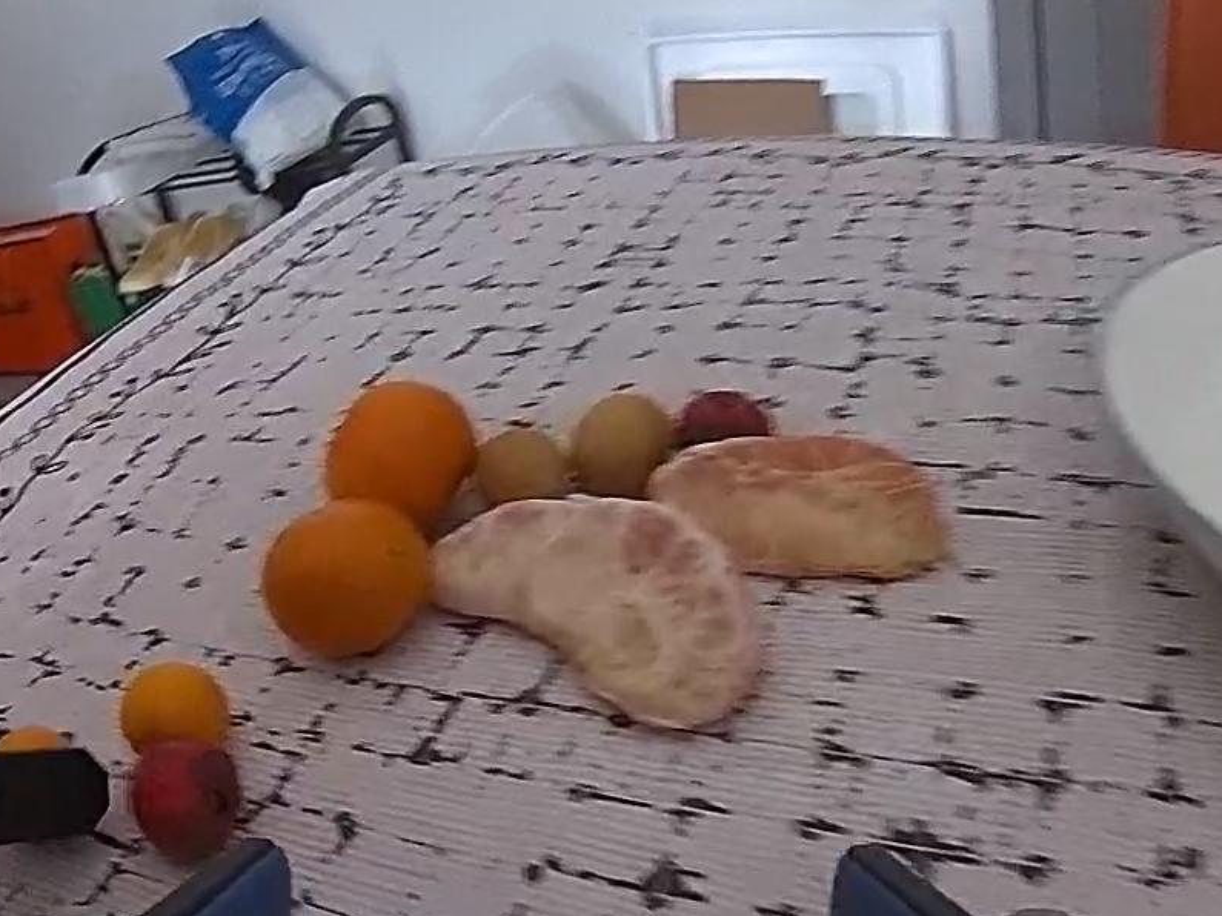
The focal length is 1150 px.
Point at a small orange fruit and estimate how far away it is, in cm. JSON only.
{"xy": [349, 572], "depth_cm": 25.3}
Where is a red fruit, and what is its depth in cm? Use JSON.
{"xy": [186, 793], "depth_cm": 21.5}
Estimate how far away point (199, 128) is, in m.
1.884
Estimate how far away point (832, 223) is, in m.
0.415
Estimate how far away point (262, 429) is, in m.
0.358
